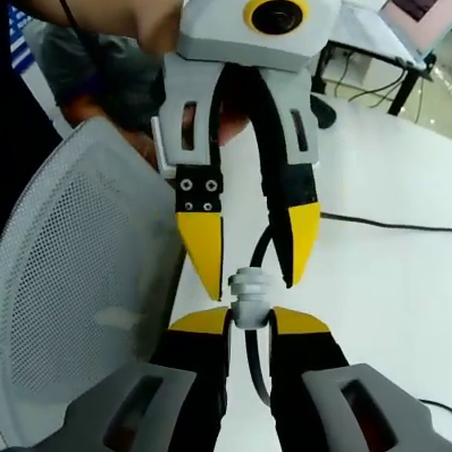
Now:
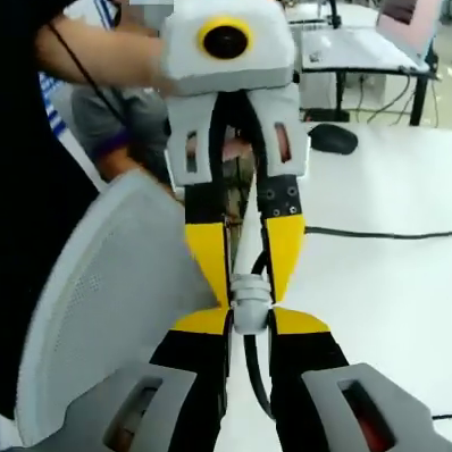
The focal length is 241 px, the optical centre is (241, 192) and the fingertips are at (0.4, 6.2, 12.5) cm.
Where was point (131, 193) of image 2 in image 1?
[94, 142]
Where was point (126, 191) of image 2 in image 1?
[90, 140]
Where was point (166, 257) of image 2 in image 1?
[127, 214]
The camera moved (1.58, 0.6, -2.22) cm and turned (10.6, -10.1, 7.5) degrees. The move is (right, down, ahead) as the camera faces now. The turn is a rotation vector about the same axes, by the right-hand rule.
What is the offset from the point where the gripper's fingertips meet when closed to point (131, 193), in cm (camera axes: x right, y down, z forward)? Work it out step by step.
In image 1: (94, 142)
Lens distortion: too large to triangulate
Depth: about 25.2 cm
Right of the camera: about -12.4 cm
Down from the camera: about 0.1 cm
From the fingertips = (right, down, depth) - fingertips = (-12.4, 0.1, 25.2) - (0.4, 6.2, 12.5) = (-12.8, -6.1, 12.7) cm
Between the fingers? no
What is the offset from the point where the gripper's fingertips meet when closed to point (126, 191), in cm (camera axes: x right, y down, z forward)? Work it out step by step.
In image 1: (90, 140)
Lens distortion: too large to triangulate
Depth: about 24.7 cm
Right of the camera: about -12.8 cm
Down from the camera: about -0.1 cm
From the fingertips = (right, down, depth) - fingertips = (-12.8, -0.1, 24.7) - (0.4, 6.2, 12.5) = (-13.2, -6.3, 12.2) cm
Between the fingers? no
